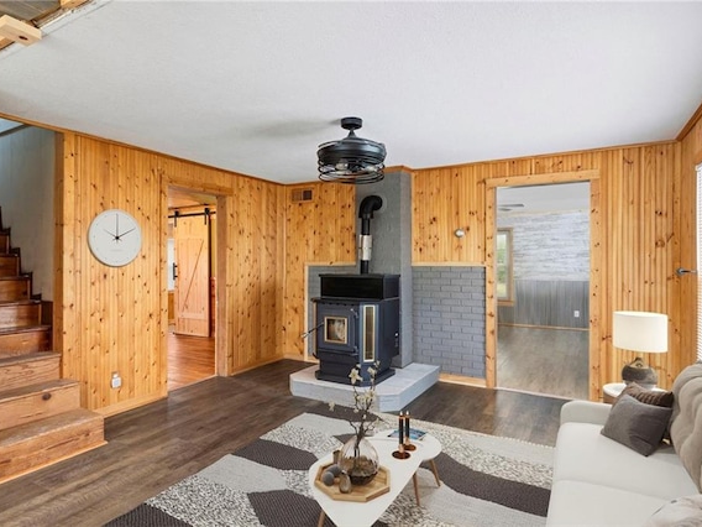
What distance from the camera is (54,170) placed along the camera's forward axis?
11.8 ft

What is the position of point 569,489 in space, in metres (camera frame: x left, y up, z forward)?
(-0.99, -1.03, 1.95)

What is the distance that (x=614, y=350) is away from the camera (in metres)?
4.34

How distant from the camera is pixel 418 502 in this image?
2.47m

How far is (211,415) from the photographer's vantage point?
12.9 ft

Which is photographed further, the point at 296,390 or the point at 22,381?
the point at 296,390

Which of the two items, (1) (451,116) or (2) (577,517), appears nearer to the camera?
(2) (577,517)

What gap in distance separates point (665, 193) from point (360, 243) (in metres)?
3.14

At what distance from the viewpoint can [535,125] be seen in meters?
3.60

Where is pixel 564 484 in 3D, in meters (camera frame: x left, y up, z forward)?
(-1.00, -1.04, 2.01)

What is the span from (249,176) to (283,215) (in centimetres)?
92

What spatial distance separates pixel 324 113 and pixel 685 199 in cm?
330

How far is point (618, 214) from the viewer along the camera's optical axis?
14.2ft

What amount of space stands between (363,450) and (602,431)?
146 centimetres

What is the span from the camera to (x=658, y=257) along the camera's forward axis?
418 cm

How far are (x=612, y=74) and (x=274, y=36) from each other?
2062mm

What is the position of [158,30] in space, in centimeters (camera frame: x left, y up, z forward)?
(95, 115, 203)

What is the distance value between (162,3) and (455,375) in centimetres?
466

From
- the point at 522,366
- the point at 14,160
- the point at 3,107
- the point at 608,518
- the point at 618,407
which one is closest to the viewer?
the point at 608,518

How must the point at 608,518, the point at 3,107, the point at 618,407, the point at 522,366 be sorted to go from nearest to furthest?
1. the point at 608,518
2. the point at 618,407
3. the point at 3,107
4. the point at 522,366

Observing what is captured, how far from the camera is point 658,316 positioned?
3.18 meters

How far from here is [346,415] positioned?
156 inches

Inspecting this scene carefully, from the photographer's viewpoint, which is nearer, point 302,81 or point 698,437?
point 698,437
